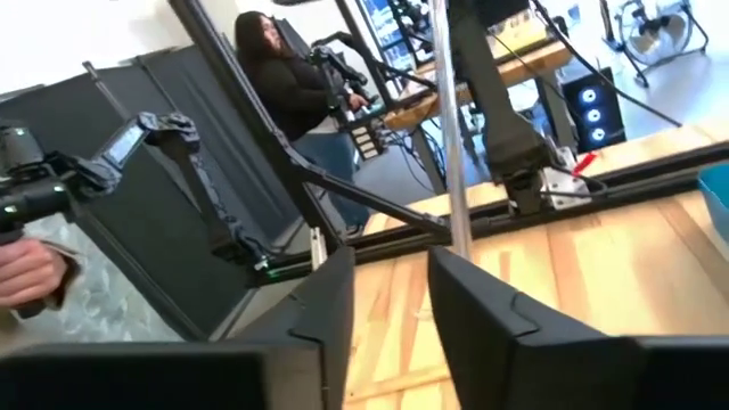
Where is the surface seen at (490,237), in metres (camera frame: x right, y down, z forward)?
(0.208, 0.056, 0.605)

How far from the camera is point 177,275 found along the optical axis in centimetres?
226.7

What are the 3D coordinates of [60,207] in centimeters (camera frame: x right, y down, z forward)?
(-42.4, 0.7, 51.5)

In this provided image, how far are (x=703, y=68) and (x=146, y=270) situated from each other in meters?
3.689

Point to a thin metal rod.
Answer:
(452, 148)

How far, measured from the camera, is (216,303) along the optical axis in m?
2.414

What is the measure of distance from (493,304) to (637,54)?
3.406m

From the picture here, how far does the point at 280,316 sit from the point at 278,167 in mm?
602

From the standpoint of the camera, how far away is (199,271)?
7.816 ft

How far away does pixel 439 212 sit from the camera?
0.735 meters

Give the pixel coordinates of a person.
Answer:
(289, 84)

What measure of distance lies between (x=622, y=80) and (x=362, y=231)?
2857 mm

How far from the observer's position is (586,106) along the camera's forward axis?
2.006 metres

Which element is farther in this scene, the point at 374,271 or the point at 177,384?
the point at 374,271

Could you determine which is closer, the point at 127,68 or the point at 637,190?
the point at 637,190

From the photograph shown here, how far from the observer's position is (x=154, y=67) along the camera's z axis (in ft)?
8.741

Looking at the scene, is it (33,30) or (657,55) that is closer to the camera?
(33,30)

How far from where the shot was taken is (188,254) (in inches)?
92.55

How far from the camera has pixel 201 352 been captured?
34 millimetres
